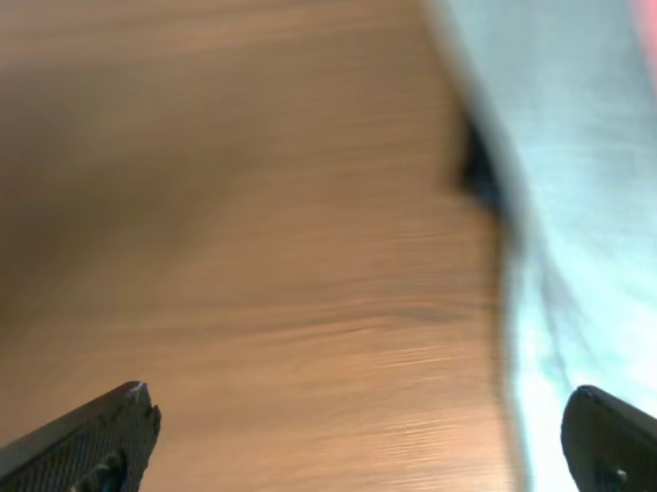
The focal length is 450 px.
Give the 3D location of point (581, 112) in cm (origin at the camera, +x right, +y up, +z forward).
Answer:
(19.8, 10.5, 33.3)

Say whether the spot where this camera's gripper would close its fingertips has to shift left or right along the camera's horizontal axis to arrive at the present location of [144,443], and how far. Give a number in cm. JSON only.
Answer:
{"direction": "left", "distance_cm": 4.5}

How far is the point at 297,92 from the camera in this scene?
1.305 feet

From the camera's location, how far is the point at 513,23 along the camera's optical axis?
37.0cm

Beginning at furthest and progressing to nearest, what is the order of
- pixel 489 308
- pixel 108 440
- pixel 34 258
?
pixel 34 258, pixel 489 308, pixel 108 440

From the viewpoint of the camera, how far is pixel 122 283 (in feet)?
1.181

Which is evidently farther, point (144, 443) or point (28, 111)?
point (28, 111)

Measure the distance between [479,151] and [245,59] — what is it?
226 millimetres

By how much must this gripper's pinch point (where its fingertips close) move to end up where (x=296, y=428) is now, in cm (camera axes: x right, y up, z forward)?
(-2.9, -9.8, 22.8)

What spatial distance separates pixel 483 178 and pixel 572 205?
2.98 inches

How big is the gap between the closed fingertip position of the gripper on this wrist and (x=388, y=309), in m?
0.251

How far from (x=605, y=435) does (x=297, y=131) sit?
0.346 m

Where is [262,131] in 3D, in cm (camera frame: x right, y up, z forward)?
(-5.6, 9.9, 38.9)

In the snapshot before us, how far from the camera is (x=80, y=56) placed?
420 millimetres

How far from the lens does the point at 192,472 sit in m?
0.320

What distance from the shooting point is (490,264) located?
34.6 cm

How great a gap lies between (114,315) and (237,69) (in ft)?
0.774

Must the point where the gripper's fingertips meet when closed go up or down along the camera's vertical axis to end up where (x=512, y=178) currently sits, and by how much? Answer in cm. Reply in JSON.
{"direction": "up", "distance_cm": 8.5}

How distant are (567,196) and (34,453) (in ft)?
1.109

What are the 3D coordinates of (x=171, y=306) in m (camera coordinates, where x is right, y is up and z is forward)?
(-0.120, -0.047, 0.352)

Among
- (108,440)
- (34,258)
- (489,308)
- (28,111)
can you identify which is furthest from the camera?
(28,111)

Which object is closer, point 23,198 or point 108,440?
point 108,440

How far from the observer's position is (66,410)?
337 mm

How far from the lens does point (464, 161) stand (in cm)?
37.0

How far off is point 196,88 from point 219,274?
6.83 inches

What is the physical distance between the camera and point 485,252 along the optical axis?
34.9 cm

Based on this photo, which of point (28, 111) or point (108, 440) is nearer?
point (108, 440)
